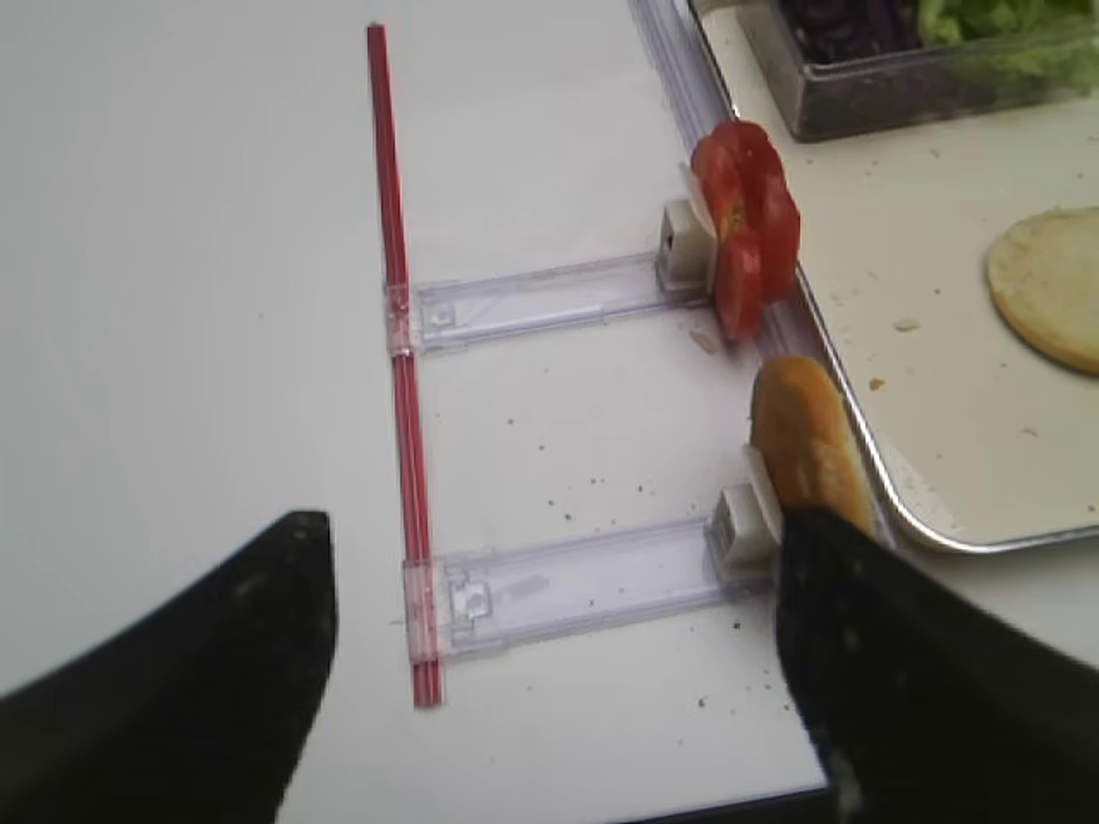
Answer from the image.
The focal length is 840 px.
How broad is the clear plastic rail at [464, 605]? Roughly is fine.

4 cm.

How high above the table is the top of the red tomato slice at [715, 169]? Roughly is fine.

6 cm.

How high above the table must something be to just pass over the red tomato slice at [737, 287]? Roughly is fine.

6 cm.

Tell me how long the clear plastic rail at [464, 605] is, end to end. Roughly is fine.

12 cm.

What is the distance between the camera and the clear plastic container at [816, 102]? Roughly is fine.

43 cm.

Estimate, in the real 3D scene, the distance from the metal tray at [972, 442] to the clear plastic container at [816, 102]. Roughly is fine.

19 cm.

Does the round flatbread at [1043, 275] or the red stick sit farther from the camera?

The round flatbread.

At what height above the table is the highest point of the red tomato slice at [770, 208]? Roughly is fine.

7 cm.

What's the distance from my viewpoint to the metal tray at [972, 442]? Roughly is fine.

35 cm.

